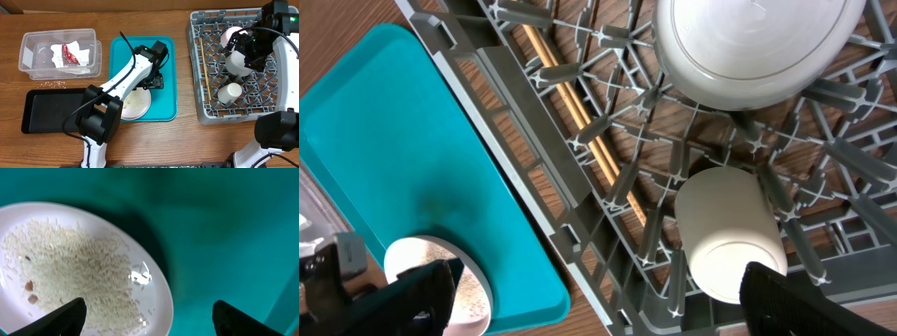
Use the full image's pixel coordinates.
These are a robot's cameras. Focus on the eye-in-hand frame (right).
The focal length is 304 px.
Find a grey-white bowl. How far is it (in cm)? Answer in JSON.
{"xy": [756, 47], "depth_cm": 15.4}
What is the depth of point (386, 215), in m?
0.447
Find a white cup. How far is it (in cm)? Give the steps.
Position in the image: (729, 228)
Edge pixels: (683, 249), (774, 219)
Size in the image = sqrt((774 - 683)**2 + (249 - 219)**2) = 96 px
Actual size ~ 6.2 cm
Distance = focal length * actual size / size in the image = 304 * 6.2 / 96 = 19.6 cm
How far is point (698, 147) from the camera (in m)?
0.274
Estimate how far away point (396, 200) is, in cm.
42.9
